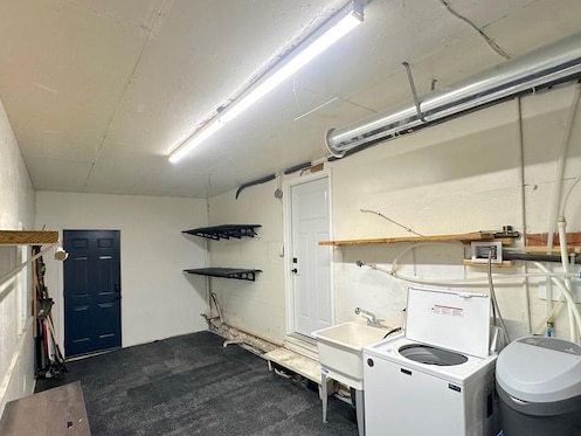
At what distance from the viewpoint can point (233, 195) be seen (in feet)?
16.8

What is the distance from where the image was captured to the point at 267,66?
171 centimetres

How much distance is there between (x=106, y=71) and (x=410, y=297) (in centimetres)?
249

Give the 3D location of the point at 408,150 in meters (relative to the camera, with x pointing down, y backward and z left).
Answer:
(-0.55, -2.63, -0.99)

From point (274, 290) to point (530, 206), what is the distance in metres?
3.08

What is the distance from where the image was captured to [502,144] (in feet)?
6.91

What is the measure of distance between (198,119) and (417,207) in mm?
1884

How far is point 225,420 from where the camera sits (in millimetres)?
2578

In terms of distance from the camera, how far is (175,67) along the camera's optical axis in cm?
170

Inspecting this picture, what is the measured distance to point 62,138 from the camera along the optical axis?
2.61 metres

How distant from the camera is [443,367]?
1694mm

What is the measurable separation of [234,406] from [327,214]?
2.22 meters

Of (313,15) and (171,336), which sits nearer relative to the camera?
(313,15)

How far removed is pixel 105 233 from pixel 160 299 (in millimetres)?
1440

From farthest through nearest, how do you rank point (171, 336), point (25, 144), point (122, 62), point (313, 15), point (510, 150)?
point (171, 336)
point (25, 144)
point (510, 150)
point (122, 62)
point (313, 15)

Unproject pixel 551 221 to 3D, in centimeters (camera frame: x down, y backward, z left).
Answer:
(3, -187, -157)

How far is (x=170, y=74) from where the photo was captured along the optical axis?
1763mm

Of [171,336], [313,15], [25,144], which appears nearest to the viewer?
[313,15]

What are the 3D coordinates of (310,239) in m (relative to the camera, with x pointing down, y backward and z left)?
(0.28, -3.74, -0.24)

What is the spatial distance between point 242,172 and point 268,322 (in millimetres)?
2166

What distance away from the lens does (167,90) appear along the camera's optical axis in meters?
1.93

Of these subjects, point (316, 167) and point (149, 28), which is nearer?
point (149, 28)

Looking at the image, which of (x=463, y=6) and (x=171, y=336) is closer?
(x=463, y=6)
